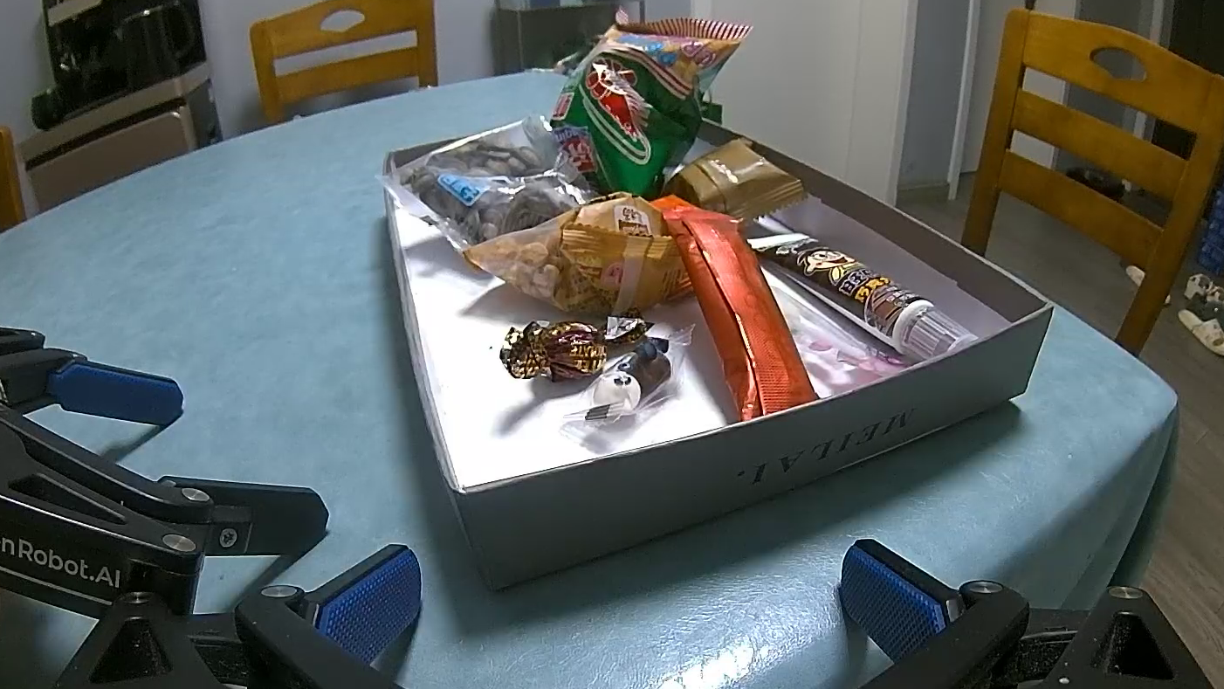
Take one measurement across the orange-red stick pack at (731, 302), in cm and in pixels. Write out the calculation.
Physical span: about 2.4 cm
Edge pixels: (702, 314), (769, 288)
Span in the image = sqrt((769 - 702)^2 + (314 - 288)^2) = 72 px
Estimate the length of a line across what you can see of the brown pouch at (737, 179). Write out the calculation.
Physical span: about 5.4 cm
Edge pixels: (691, 160), (794, 203)
Span in the image = sqrt((794 - 691)^2 + (203 - 160)^2) = 112 px
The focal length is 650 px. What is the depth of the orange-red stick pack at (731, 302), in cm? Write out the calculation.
Distance = focal length * physical span / span in the image = 650 * 2.4 / 72 = 21.7 cm
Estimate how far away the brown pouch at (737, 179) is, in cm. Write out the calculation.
Distance = focal length * physical span / span in the image = 650 * 5.4 / 112 = 31.3 cm
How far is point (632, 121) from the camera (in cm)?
30.5
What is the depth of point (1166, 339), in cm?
161.9
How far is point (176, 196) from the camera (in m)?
0.47
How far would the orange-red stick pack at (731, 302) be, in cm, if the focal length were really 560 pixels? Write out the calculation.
Distance = focal length * physical span / span in the image = 560 * 2.4 / 72 = 18.7 cm
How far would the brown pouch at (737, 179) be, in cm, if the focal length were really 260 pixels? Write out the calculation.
Distance = focal length * physical span / span in the image = 260 * 5.4 / 112 = 12.5 cm
